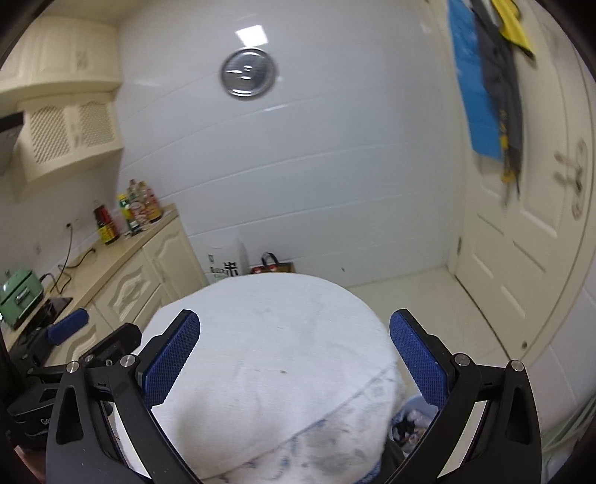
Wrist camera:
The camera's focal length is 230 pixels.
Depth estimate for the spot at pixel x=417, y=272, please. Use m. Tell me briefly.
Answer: I'd estimate 1.426 metres.
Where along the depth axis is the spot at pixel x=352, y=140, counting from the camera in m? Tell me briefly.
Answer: 1.053 metres from the camera.
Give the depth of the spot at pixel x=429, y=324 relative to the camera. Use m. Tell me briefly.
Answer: Around 1.051 metres.
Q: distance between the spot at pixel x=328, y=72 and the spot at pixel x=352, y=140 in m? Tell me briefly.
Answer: Just about 0.384 metres.
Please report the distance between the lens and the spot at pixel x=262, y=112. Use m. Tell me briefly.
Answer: About 1.001 metres from the camera.
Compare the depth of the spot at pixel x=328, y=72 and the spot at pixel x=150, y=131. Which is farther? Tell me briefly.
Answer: The spot at pixel x=150, y=131 is further.
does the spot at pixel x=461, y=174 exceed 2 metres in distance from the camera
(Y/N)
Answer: N.
